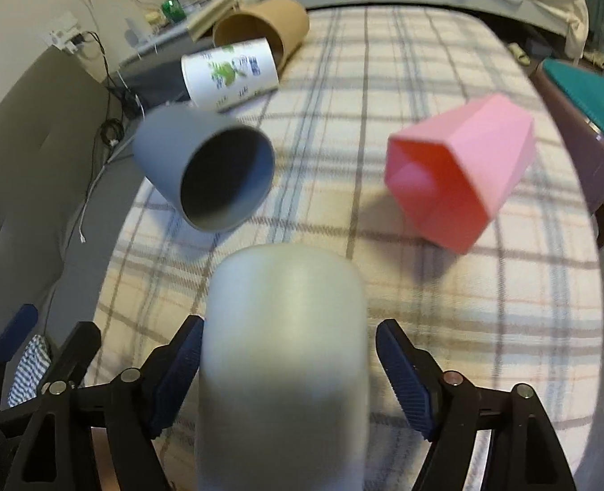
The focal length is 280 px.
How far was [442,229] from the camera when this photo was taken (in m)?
0.129

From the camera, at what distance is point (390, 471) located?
0.329ft

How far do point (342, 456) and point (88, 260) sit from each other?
0.691 metres

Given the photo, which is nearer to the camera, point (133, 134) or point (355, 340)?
point (355, 340)

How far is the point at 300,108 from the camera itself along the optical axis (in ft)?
0.727

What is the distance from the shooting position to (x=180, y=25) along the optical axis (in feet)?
2.195

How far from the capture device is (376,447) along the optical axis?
0.109 m

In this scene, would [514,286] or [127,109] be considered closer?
[514,286]

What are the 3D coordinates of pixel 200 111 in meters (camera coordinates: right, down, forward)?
(-0.066, -0.089, 0.159)

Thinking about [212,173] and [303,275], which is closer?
[303,275]

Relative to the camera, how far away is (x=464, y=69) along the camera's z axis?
20.0 centimetres

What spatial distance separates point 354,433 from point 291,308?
4.9 centimetres

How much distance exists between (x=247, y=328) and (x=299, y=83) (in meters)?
0.243

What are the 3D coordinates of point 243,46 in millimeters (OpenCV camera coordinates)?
(-52, -183, 201)

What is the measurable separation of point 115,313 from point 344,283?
0.194 metres

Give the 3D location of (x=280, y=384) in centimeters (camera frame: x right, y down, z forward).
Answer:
(-0.6, 4.3, 7.7)

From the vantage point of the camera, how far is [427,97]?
0.193m

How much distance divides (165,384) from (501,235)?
0.181 m

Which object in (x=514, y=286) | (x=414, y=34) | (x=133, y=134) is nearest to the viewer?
(x=514, y=286)

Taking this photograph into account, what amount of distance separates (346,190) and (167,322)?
15.0cm

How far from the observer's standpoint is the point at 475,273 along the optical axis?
13.2cm

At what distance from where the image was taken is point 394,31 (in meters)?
0.254

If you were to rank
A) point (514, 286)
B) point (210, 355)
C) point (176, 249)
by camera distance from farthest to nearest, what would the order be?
point (176, 249) > point (514, 286) > point (210, 355)
